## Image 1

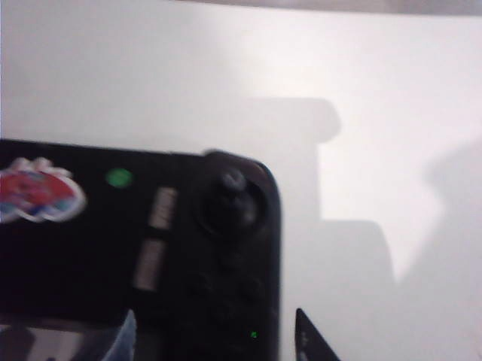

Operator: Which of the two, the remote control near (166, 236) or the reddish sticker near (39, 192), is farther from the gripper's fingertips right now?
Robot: the reddish sticker
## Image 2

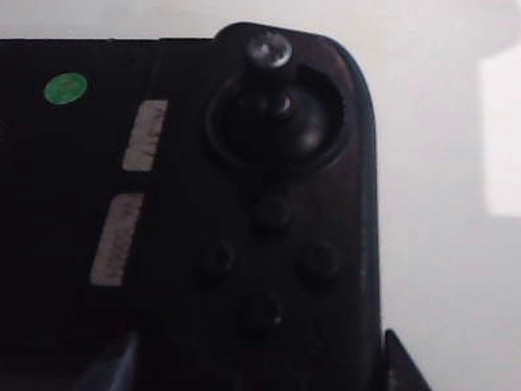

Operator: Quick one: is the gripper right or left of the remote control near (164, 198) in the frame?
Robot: right
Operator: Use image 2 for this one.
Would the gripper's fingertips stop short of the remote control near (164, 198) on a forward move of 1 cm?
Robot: yes
